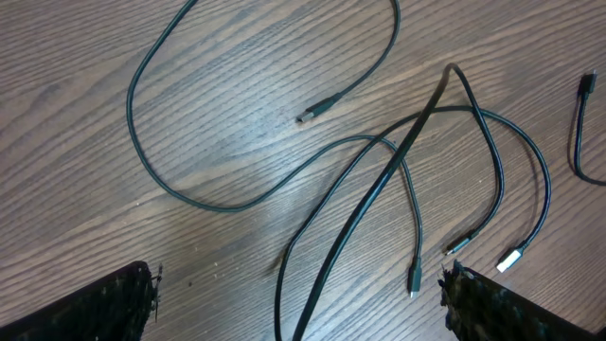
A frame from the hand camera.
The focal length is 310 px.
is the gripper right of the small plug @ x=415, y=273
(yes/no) no
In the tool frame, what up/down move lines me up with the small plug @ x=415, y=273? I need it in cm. down: 15.7 centimetres
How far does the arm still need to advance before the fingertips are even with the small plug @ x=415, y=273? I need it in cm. 16.3 centimetres
